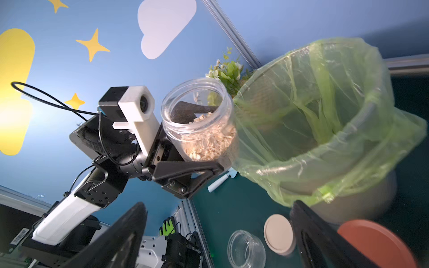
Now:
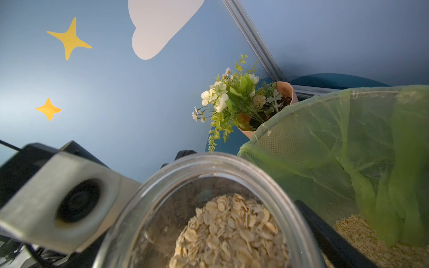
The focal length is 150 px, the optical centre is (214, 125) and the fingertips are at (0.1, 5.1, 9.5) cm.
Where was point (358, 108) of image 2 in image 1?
[296, 61]
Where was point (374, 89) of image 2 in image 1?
[301, 48]
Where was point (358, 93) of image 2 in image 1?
[294, 52]
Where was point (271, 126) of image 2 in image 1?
[249, 84]
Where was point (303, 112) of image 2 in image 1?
[268, 72]
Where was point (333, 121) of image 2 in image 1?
[285, 74]
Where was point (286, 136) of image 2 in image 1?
[261, 92]
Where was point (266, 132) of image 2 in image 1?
[247, 89]
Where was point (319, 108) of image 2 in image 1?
[277, 67]
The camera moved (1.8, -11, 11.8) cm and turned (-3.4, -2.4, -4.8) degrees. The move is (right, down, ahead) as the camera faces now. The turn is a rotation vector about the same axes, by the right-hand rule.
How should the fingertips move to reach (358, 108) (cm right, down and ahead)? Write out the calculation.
In image 1: (296, 61)
Lens distortion: small, but non-square pixels can throw off triangulation
Depth ≈ 19.4 cm
Right of the camera ≈ 18.6 cm
Down from the camera ≈ -2.0 cm
From the fingertips = (right, down, depth) − fingertips = (18.6, -2.0, 19.4) − (0.1, 5.1, 9.5) = (18.5, -7.1, 9.9) cm
Would the fingertips close on that exact spot? no
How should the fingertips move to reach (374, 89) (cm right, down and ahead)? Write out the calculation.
In image 1: (301, 48)
Lens distortion: small
Without the rotation = (301, 48) rotated by (3.4, 2.4, 4.8) degrees = (320, 42)
Parallax in x = 320 − 374 = -54 px
Pixels from centre = 320 − 214 = 106 px
Depth = (focal length × move right − pixels from centre × move ahead) ÷ parallax = (150 × 1.8 − 106 × 11.8) ÷ (-54) = (270 − 1250.8) ÷ (-54) = -980.8 ÷ (-54) = 18.2 cm
Right of the camera ≈ 19.4 cm
Down from the camera ≈ -4.0 cm
From the fingertips = (right, down, depth) − fingertips = (19.4, -4.0, 18.2) − (0.1, 5.1, 9.5) = (19.3, -9.1, 8.7) cm
Would the fingertips close on that exact spot? no
